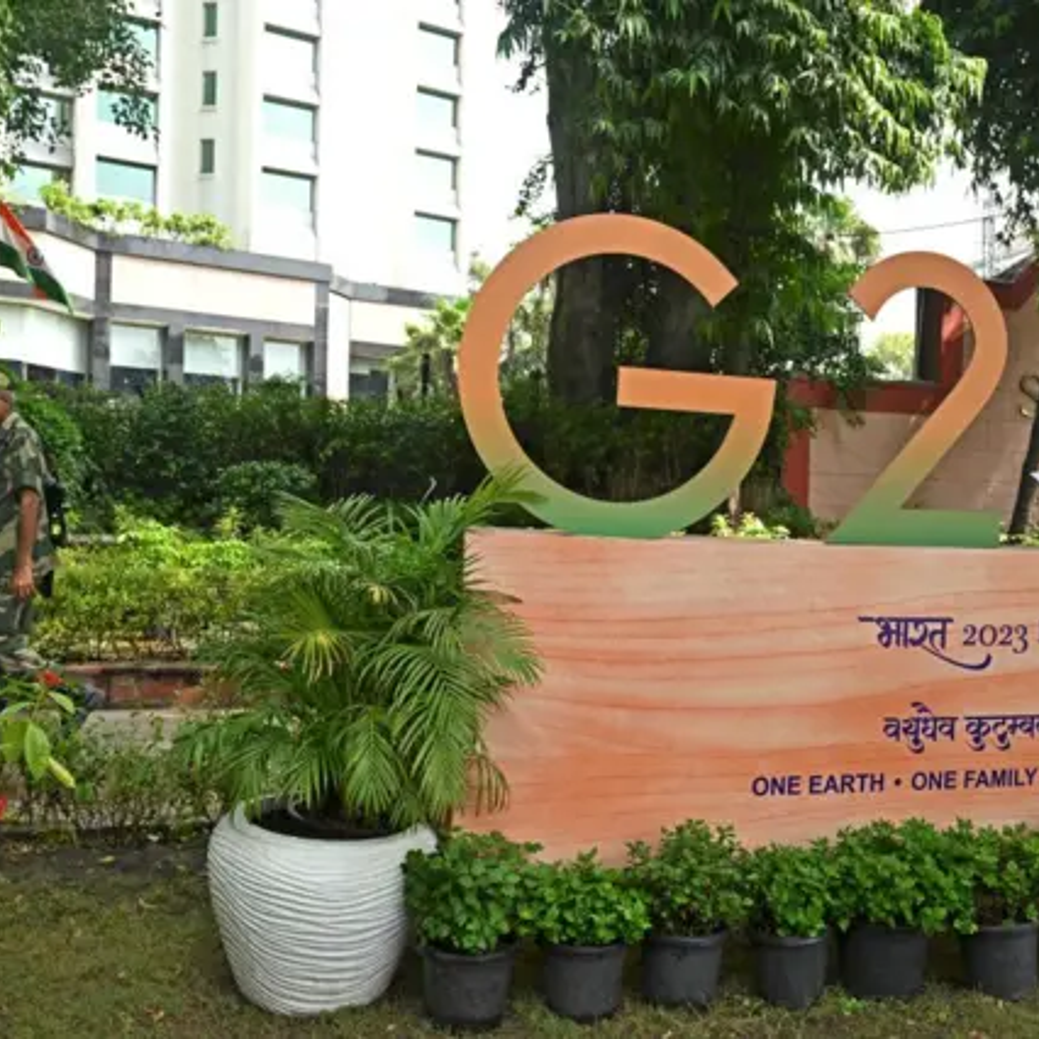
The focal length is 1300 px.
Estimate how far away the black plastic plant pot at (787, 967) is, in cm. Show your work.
Edges: (792, 936), (792, 1009)
Real span ≈ 23.5 cm
Span in the image = 1009 − 936 = 73 px
Distance = focal length × real span ÷ span in the image = 1300 × 23.5 ÷ 73 = 418.5 cm
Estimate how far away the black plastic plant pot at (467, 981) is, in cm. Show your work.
Edges: (421, 987), (511, 987)
Real span ≈ 26.8 cm
Span in the image = 511 − 421 = 90 px
Distance = focal length × real span ÷ span in the image = 1300 × 26.8 ÷ 90 = 387.1 cm
